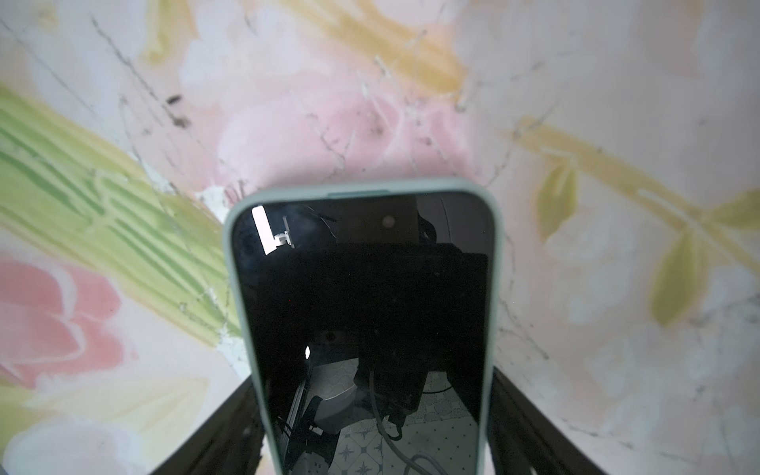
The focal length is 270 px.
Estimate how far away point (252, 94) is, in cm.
7.2
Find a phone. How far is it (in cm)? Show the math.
Location: (362, 268)
Opposite edges: (241, 326), (493, 326)
Apparent size = 493 - 241 = 252 px
True size ≈ 8.0 cm
Distance = focal length · true size / apparent size = 270 · 8.0 / 252 = 8.6 cm
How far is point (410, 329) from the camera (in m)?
0.085
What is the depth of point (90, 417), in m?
0.107
